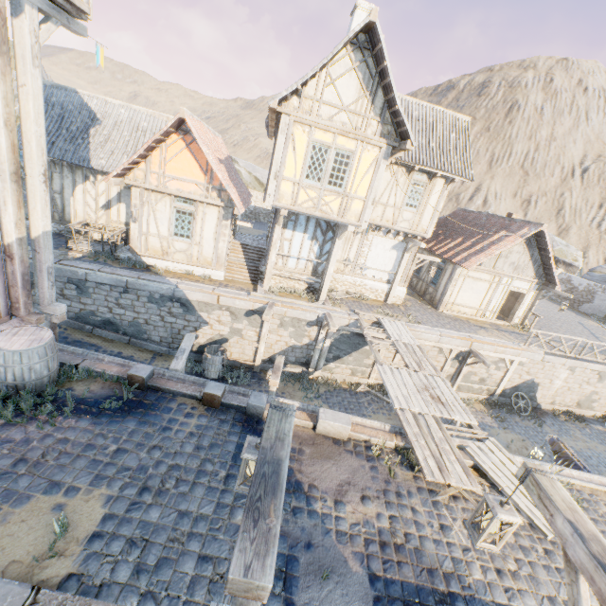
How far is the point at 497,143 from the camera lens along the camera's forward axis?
6347cm

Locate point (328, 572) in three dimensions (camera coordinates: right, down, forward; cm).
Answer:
(36, 385, 434)

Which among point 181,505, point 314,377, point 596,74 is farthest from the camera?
point 596,74

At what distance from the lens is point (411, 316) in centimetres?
1490

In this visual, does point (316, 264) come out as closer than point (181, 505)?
No

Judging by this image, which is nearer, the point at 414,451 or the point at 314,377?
the point at 414,451

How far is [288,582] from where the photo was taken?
4.21 meters

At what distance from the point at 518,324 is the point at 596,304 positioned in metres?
18.0

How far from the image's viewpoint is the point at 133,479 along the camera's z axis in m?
4.98

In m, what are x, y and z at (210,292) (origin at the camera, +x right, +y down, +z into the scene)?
(-3.79, -0.45, 12.45)

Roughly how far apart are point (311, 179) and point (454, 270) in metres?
10.7

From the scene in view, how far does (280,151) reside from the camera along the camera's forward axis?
1071 centimetres

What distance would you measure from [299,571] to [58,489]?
150 inches

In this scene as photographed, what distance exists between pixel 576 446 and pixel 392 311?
10.7 meters

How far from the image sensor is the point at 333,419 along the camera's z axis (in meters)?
6.82

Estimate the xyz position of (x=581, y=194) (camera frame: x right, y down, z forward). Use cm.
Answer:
(4975, -1934, 5406)

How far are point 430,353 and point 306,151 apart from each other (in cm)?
1079

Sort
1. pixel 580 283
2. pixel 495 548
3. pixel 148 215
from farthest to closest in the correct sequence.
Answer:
pixel 580 283 → pixel 148 215 → pixel 495 548

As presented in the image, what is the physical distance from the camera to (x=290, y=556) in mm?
4516

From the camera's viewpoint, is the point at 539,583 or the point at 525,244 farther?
the point at 525,244

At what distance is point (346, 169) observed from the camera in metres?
11.2

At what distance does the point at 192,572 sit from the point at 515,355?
16.7 metres

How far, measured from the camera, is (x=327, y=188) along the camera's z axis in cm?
1134
